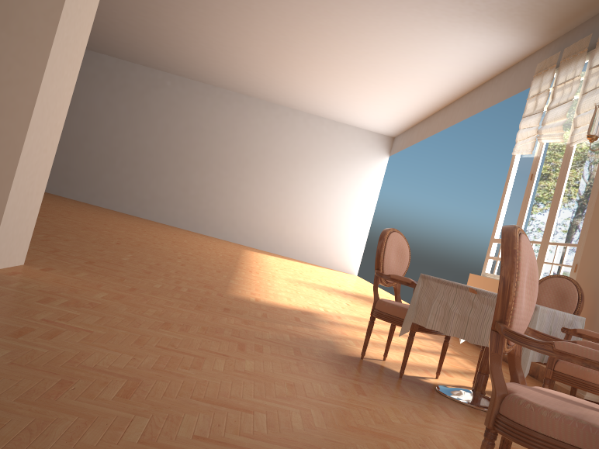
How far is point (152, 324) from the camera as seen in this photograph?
3.93 meters

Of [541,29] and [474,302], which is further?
[541,29]

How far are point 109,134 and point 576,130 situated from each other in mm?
14179

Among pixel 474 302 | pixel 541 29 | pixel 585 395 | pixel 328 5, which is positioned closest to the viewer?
pixel 474 302

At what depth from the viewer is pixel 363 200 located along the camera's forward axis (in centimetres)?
1912

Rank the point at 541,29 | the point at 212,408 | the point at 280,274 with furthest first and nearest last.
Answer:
the point at 280,274 → the point at 541,29 → the point at 212,408

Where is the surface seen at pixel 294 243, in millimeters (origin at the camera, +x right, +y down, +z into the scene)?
(-136, 512, 19009)

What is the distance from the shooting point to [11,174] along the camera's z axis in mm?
4223

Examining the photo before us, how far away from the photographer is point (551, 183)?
7477mm

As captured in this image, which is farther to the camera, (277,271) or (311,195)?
(311,195)

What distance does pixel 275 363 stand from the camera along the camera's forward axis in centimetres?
377

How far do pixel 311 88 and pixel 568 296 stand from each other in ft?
38.1

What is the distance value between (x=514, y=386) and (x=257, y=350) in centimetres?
207

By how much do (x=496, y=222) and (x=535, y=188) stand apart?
107cm

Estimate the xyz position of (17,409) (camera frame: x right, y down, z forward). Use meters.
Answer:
(-0.83, 0.54, 2.05)

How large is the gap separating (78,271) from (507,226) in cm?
391

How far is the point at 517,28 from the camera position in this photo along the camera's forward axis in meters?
8.74

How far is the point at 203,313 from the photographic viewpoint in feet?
15.9

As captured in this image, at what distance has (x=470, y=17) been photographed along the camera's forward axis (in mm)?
8822

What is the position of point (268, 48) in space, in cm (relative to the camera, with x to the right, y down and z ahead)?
(-59, -339, 1321)

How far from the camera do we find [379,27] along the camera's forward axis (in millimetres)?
10204

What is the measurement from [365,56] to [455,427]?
947 cm

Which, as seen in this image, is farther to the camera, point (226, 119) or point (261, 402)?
point (226, 119)
